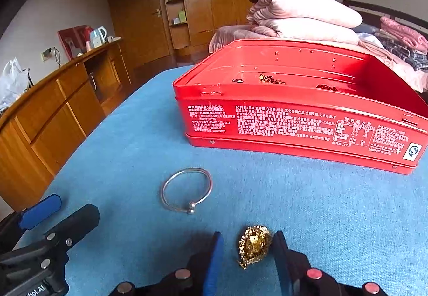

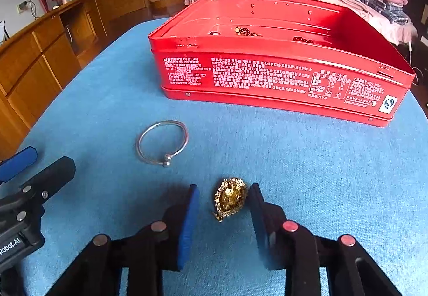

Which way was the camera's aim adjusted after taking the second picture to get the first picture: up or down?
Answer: Up
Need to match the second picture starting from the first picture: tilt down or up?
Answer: Down
